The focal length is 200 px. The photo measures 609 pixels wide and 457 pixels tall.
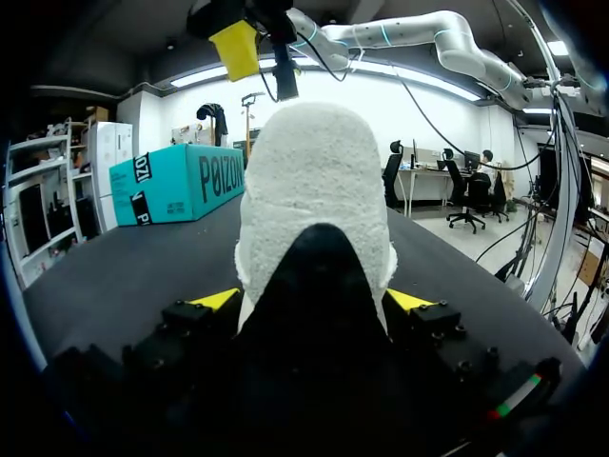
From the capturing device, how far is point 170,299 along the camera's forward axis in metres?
0.132

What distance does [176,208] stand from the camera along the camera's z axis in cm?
34.5

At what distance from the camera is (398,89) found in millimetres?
2644

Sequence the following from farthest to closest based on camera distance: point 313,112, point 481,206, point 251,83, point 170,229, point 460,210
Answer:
point 460,210 > point 251,83 > point 481,206 > point 170,229 > point 313,112

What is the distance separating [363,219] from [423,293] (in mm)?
112

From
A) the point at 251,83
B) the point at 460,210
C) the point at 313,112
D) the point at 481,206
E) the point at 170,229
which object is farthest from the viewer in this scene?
the point at 460,210

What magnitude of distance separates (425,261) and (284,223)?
17.7 centimetres

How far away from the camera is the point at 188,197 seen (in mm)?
342

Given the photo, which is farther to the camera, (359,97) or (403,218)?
(359,97)

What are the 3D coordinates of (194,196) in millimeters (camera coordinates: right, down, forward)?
(-231, -56, 358)

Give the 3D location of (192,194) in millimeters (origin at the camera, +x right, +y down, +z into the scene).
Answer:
(-231, -59, 349)

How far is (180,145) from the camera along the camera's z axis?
0.307 m

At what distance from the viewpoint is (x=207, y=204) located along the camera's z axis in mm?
415

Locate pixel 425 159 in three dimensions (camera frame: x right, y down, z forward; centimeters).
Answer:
(208.8, -115.3, 301.1)

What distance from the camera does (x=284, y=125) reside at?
0.065 meters

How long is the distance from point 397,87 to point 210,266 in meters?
3.793

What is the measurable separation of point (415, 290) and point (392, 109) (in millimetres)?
3564

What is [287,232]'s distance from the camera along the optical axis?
0.226 feet

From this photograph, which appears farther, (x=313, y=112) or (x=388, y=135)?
(x=388, y=135)

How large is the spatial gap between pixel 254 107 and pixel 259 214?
10.483 feet

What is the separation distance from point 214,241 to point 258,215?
22.1 cm

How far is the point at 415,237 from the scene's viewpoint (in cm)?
24.5

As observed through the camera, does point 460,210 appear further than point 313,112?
Yes
